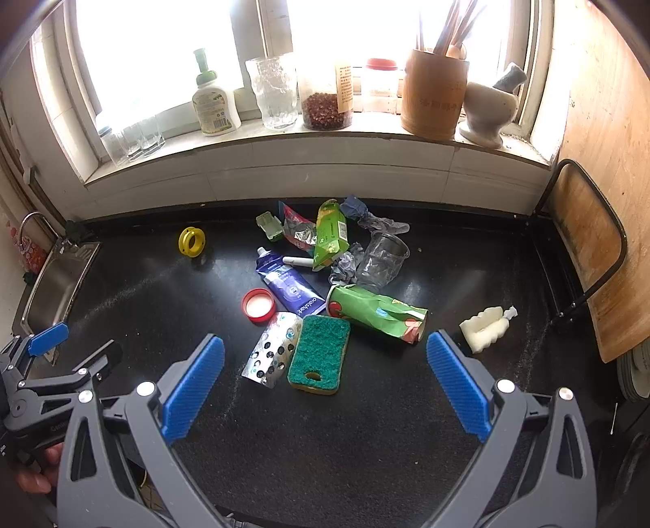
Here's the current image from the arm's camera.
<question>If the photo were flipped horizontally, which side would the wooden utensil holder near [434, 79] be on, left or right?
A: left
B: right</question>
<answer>A: left</answer>
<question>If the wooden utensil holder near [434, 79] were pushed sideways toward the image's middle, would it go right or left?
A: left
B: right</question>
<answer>A: left</answer>
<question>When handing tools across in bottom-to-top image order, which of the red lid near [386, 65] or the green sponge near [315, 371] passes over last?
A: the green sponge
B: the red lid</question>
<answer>B: the red lid</answer>
